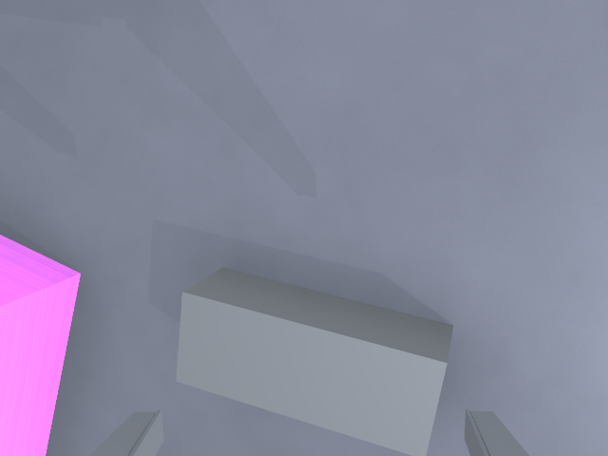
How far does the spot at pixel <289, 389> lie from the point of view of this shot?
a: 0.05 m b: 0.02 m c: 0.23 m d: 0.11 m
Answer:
c
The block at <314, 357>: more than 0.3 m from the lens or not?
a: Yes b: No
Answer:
b
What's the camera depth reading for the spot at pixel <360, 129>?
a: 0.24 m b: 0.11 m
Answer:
a
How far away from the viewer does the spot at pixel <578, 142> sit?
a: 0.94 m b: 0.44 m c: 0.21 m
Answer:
c
